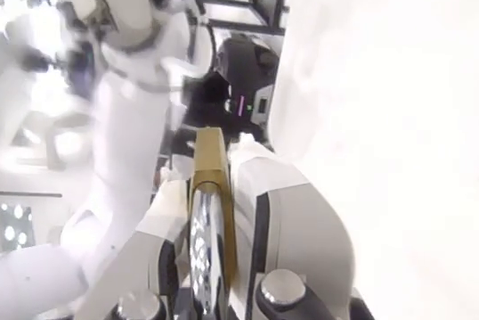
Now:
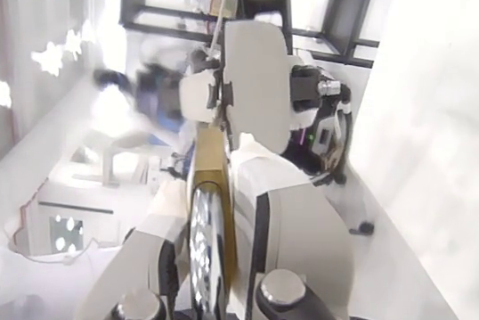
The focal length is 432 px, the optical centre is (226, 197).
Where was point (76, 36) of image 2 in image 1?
[2, 10]
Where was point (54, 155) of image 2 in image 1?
out of view
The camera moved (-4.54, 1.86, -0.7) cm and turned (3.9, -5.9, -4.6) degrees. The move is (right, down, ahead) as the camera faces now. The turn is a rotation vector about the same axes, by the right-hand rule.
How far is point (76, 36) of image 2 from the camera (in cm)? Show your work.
Same point in image 1: (2, 10)
Lens distortion: too large to triangulate
Depth by eye ≈ 566.3 cm
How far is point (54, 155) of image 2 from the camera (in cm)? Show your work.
Same point in image 1: out of view, so can't triangulate
Depth by eye ≈ 517.1 cm
